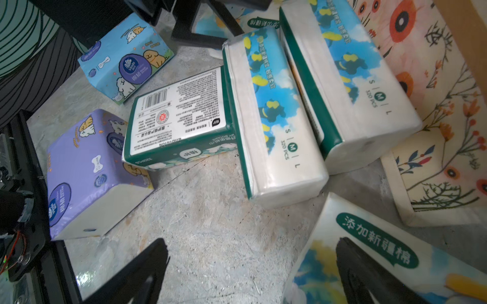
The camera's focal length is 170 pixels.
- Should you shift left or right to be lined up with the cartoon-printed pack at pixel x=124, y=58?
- left
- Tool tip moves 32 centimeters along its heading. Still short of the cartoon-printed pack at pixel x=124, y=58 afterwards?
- no
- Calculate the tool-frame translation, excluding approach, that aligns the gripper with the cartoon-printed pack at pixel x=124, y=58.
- left: 20.3 centimeters / up: 8.9 centimeters
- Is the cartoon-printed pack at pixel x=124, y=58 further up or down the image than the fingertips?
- up
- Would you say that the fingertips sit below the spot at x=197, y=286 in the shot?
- no
